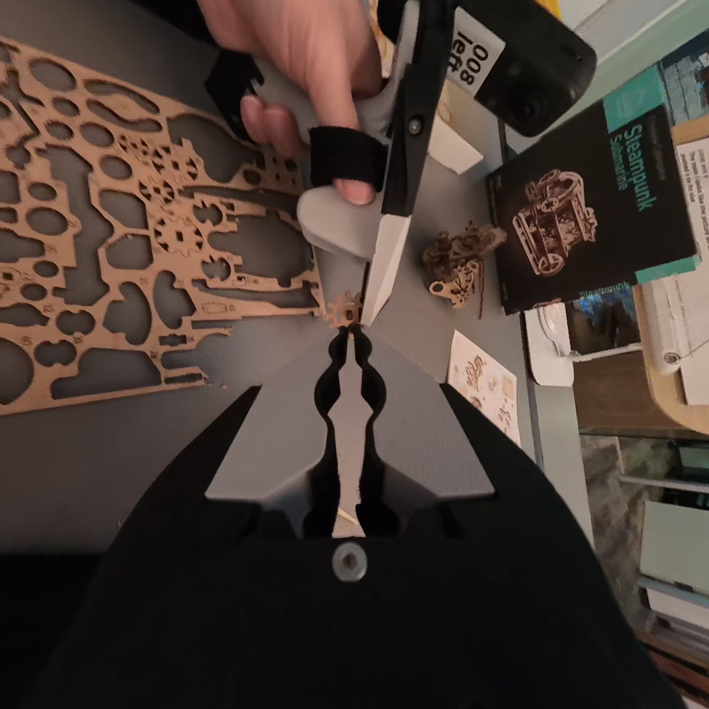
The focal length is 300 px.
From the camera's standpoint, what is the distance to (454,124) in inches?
14.92

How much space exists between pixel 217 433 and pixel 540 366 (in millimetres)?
469

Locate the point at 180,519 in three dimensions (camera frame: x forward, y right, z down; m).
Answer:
(0.060, -0.035, 0.033)

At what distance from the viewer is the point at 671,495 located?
3.648 meters

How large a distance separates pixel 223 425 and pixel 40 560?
110 millimetres

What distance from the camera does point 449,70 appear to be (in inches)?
6.96

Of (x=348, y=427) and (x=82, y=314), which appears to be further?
(x=348, y=427)

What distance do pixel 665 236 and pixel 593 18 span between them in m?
3.552

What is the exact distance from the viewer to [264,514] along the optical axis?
0.198ft

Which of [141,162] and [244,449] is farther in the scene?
[141,162]

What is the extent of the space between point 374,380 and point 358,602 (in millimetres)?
63

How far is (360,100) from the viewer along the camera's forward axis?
0.164 m

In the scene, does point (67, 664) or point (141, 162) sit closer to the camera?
point (67, 664)

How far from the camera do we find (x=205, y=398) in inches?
6.44

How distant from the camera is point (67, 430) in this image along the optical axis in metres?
0.129

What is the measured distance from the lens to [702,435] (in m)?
1.945

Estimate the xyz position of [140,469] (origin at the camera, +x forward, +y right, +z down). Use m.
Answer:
(0.142, -0.102, 0.055)

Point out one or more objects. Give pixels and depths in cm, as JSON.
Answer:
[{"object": "partly built wooden model", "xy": [456, 264], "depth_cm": 27.2}, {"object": "small wooden gear", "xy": [344, 311], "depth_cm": 18.3}, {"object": "dark box", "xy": [587, 215], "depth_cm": 31.9}, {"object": "small printed sheet", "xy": [487, 387], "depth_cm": 34.2}]
